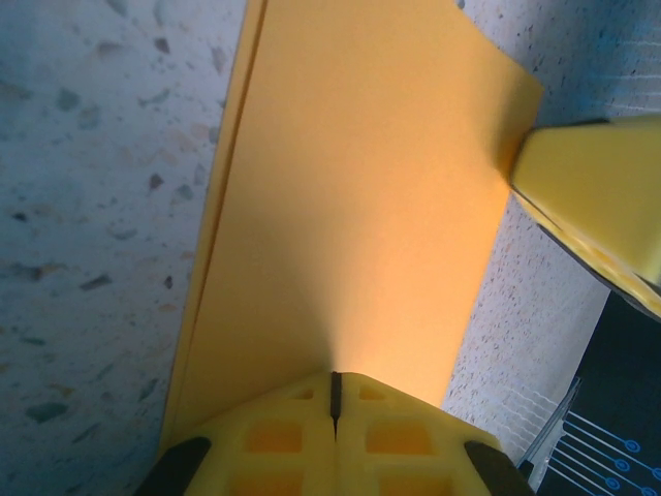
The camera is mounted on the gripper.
Of the spot at pixel (355, 339) and the spot at pixel (181, 430), the shallower in depth is the spot at pixel (181, 430).
The z-distance from the camera to the spot at pixel (323, 365) is 9 centimeters.
The z-distance from the camera to the spot at pixel (622, 179) is 9 centimeters.
